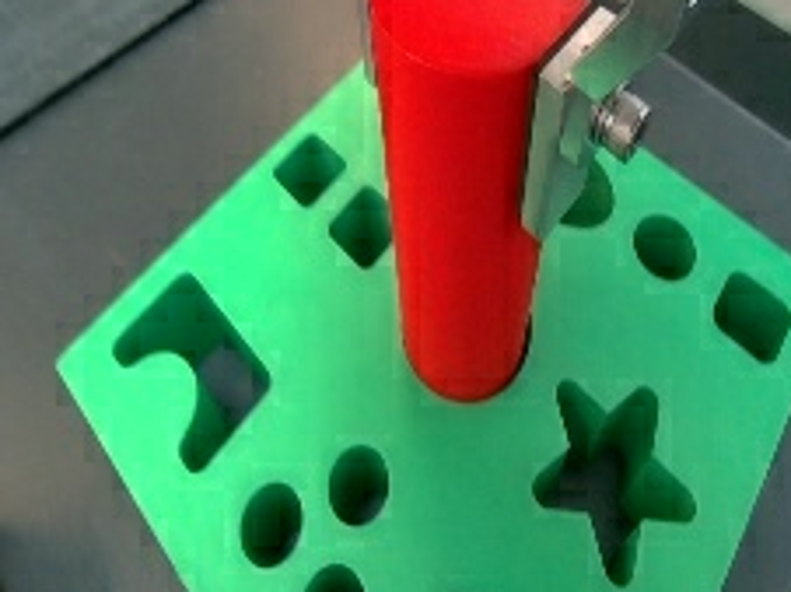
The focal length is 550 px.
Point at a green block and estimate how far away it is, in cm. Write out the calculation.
Location: (330, 516)
Edges: (126, 291), (739, 532)
Span in pixels = √((739 − 126)² + (532 − 291)²) = 659 px
Real span ≈ 24.7 cm
Depth = focal length × real span / span in pixels = 550 × 24.7 / 659 = 20.6 cm
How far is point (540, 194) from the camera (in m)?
0.127
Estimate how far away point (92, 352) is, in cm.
22.0
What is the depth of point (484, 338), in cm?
17.1
